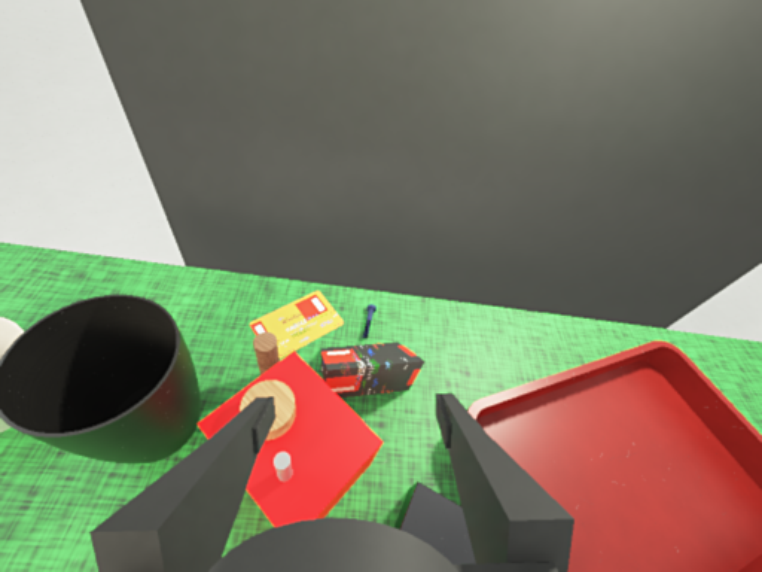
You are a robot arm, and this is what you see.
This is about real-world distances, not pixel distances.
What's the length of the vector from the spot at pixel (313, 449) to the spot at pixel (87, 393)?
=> 181 millimeters
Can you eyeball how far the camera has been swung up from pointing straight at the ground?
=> 40°
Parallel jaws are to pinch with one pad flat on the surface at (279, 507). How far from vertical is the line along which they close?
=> 0°
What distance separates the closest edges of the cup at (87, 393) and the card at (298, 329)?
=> 71 millimeters
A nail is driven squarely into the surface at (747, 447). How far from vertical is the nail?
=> 90°
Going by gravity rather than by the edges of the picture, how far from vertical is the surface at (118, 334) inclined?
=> 4°
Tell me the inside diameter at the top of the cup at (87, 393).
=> 89 millimeters
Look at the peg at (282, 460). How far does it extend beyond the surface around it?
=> 35 millimeters
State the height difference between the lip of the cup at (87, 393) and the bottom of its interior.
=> 112 millimeters
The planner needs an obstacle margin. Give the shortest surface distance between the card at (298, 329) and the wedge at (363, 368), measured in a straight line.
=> 12 millimeters
